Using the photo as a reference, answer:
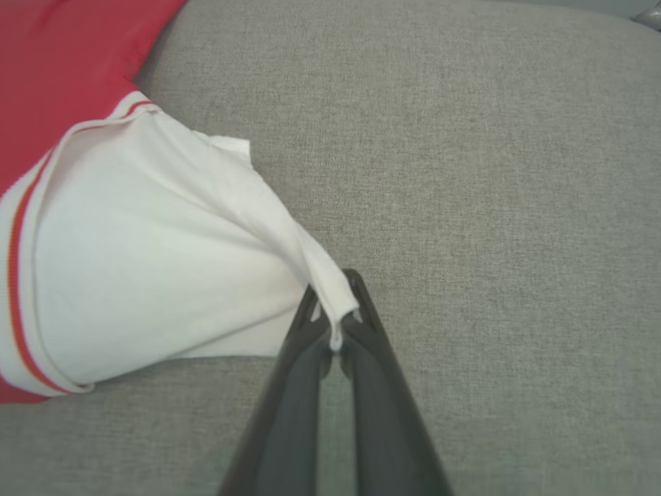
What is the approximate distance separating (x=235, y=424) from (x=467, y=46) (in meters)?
0.25

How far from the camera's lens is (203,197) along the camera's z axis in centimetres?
12.2

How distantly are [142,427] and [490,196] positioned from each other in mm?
196

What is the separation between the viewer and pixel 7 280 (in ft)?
0.37

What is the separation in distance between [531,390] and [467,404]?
31 millimetres

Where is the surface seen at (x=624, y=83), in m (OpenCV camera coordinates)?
(0.195, -0.109, 0.218)

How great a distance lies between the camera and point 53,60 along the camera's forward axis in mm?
172

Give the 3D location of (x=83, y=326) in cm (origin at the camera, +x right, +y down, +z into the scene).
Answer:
(-8.8, 2.8, 11.7)

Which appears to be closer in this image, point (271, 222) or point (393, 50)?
point (271, 222)

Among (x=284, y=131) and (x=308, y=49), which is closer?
(x=284, y=131)

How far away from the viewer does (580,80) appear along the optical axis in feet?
0.70

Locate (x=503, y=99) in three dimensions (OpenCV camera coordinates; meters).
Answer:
(0.104, -0.089, 0.201)

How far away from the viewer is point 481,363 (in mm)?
153

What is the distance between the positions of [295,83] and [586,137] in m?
0.17

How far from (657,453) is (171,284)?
0.730 ft

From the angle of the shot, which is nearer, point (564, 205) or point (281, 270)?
point (281, 270)

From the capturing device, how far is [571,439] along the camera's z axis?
5.77 inches

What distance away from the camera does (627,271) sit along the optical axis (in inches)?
6.79

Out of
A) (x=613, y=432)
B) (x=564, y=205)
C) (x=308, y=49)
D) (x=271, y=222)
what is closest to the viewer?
(x=271, y=222)

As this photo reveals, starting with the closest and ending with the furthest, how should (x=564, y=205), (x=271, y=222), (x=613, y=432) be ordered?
(x=271, y=222), (x=613, y=432), (x=564, y=205)

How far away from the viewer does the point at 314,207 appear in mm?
169

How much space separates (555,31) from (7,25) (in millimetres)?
352

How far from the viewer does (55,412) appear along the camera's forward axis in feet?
0.44
